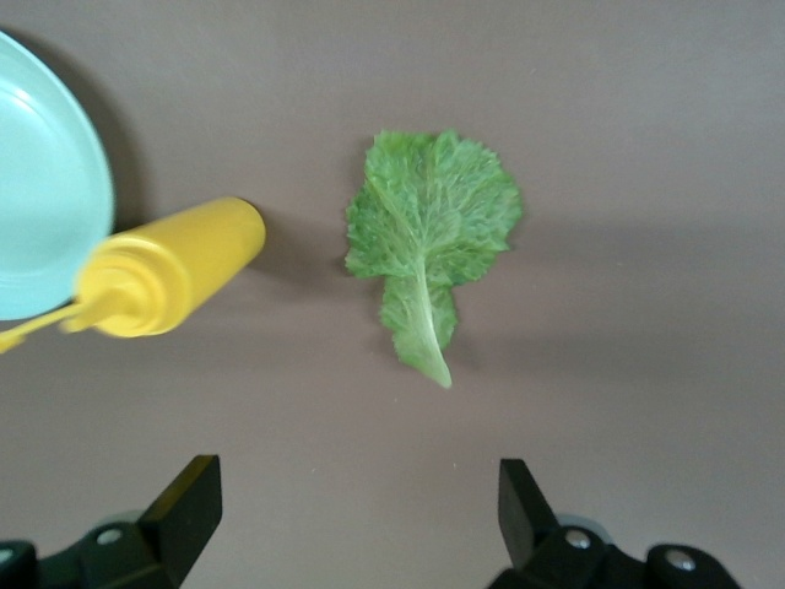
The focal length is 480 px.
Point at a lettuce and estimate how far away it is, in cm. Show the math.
Location: (429, 239)
Opposite edges: (385, 325), (463, 138)
Size in the image = √((463 − 385)² + (325 − 138)²) = 203 px
Real size ≈ 13.8 cm
Depth = focal length × real size ÷ size in the image = 480 × 13.8 ÷ 203 = 32.6 cm
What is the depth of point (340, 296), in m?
0.354
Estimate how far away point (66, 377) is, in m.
0.383
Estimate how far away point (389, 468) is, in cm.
40.3
